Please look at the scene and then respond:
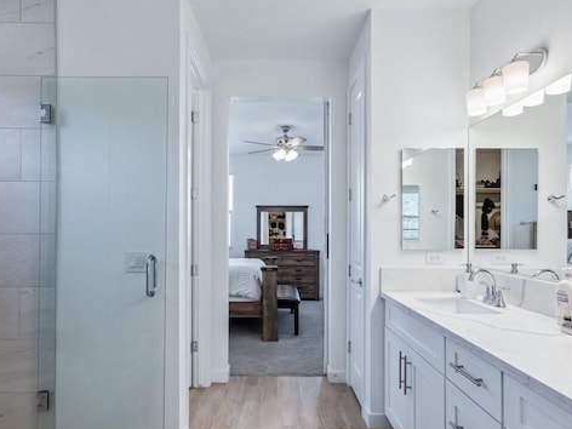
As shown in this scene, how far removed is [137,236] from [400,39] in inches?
79.2

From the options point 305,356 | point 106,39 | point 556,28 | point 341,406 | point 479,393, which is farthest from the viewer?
point 305,356

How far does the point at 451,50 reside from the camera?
2.61 meters

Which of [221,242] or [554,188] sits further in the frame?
[221,242]

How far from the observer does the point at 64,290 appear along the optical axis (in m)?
2.22

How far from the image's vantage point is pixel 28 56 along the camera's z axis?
225cm

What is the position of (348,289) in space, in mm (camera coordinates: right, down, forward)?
(495, 597, 3208)

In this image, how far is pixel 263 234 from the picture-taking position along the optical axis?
744 centimetres

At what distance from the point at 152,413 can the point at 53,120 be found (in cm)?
172

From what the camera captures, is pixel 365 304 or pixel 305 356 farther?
pixel 305 356

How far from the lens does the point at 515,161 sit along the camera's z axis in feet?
7.39

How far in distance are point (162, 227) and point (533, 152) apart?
1994 mm

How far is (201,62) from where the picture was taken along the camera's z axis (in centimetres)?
291

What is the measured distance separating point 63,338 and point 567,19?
2.96m

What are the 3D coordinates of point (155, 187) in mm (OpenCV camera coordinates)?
(-733, -151, 2257)

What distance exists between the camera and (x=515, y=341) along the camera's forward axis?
142cm

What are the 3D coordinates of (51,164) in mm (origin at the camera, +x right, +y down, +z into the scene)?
(-1311, -279, 2235)

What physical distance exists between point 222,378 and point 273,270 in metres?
1.35

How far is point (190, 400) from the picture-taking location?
9.51ft

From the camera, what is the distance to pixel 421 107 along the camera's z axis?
2.59 metres

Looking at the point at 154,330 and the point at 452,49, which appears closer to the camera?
the point at 154,330

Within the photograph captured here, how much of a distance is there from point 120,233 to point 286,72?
198 cm

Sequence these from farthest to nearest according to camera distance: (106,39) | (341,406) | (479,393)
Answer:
(341,406) → (106,39) → (479,393)
